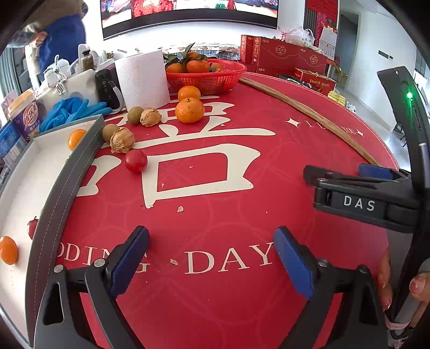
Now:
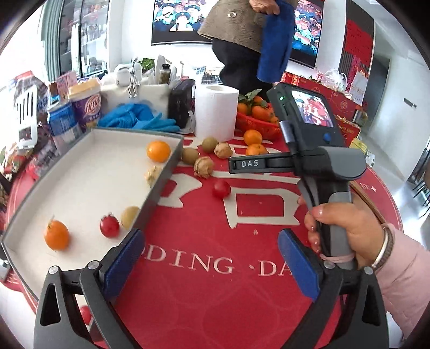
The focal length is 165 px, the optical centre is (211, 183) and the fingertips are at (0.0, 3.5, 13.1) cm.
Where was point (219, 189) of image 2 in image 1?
[131, 161]
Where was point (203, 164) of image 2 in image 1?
[117, 138]
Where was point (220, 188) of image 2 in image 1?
[132, 161]
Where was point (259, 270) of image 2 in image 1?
[186, 266]
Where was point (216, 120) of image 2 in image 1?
[140, 87]
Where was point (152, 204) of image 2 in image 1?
[67, 197]
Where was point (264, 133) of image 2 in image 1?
[204, 88]
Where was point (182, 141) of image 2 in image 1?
[100, 121]
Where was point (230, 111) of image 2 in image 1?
[155, 73]
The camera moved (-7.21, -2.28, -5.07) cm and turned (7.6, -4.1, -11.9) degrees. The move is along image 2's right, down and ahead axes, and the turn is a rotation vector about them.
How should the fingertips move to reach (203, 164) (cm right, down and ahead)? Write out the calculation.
In image 1: (117, 138)
Lens distortion: too large to triangulate
Depth by eye ≈ 22.3 cm
Right of the camera = (x - centre x) × depth / focal length = (203 - 211) × 22.3 / 165 = -1.1 cm
Down from the camera = (y - centre y) × depth / focal length = (164 - 183) × 22.3 / 165 = -2.6 cm
From the fingertips = (right, down, depth) - fingertips = (-1.1, -2.6, 22.3) - (0.0, 3.5, 13.1) = (-1.1, -6.1, 9.2) cm
Is that point where the fingertips would close? no
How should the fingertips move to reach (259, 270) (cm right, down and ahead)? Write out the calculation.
In image 1: (186, 266)
Lens distortion: too large to triangulate
Depth by eye ≈ 14.6 cm
Right of the camera ≈ 4.9 cm
Down from the camera ≈ 8.9 cm
From the fingertips = (right, down, depth) - fingertips = (4.9, 8.9, 14.6) - (0.0, 3.5, 13.1) = (4.9, 5.4, 1.5) cm
Is that point where the fingertips would close? no
